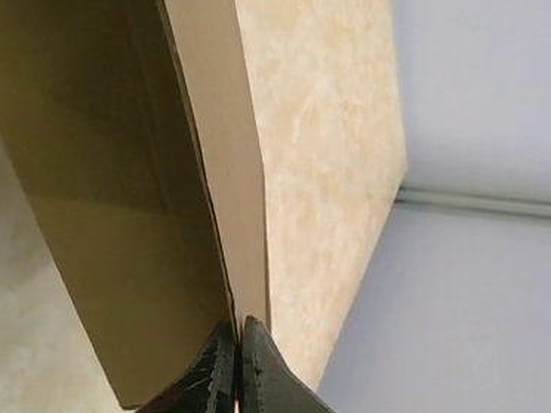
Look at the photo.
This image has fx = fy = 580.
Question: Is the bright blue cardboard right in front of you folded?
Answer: The cardboard is brown, not blue.

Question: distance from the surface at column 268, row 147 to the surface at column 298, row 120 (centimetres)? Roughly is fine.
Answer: Estimated: 6 cm.

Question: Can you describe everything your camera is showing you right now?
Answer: A brown cardboard piece with a folded edge fills much of the left side, and the tips of a dark gripper are at the bottom against its edge. Behind it is a cream and tan mottled surface. On the right are pale grey, plain surfaces with a narrow strip running between them.

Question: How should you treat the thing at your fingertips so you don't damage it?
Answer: Grip its edge gently and move slowly so the cardboard doesn't bend or crease.

